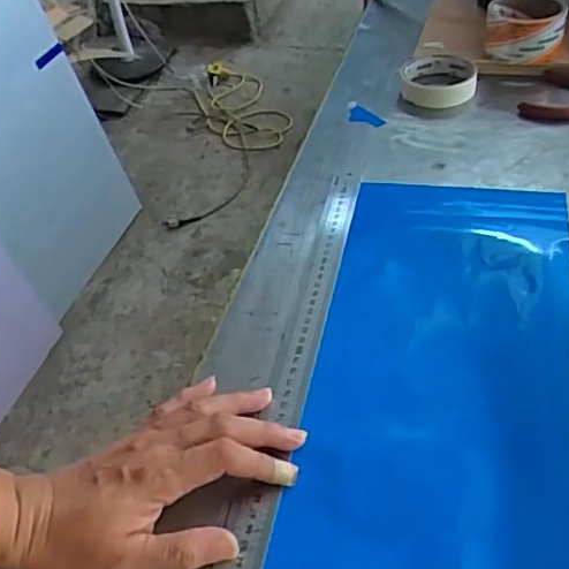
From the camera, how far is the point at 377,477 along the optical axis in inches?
16.33

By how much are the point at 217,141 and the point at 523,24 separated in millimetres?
1485

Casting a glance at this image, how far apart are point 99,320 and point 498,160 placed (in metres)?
1.166

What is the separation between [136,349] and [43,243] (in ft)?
1.068

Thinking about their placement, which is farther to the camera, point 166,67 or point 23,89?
point 166,67

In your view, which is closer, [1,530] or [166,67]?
[1,530]

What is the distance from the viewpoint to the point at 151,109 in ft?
7.444

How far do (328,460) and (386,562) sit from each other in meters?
0.073

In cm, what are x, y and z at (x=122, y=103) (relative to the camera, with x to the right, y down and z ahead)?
(-53.3, -59.9, 219.9)

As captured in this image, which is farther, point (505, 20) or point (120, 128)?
point (120, 128)

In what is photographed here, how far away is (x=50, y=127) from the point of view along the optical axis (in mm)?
1558

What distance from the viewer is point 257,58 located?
8.134ft

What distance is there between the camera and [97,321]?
62.28 inches

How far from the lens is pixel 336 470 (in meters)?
0.422

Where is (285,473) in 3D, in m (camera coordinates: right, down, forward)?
(0.001, 0.117, 0.415)

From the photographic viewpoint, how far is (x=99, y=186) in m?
1.635

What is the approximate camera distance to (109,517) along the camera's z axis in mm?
381

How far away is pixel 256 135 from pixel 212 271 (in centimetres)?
60.9

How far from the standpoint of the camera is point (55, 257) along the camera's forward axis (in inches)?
61.46

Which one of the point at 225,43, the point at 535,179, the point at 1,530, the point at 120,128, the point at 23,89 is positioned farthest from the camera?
the point at 225,43

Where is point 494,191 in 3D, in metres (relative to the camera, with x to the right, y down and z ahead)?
(0.192, -0.085, 0.602)

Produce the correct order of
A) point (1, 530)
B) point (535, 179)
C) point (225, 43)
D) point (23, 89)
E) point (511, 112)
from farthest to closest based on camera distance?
point (225, 43) → point (23, 89) → point (511, 112) → point (535, 179) → point (1, 530)

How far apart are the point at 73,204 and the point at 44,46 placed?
365 mm
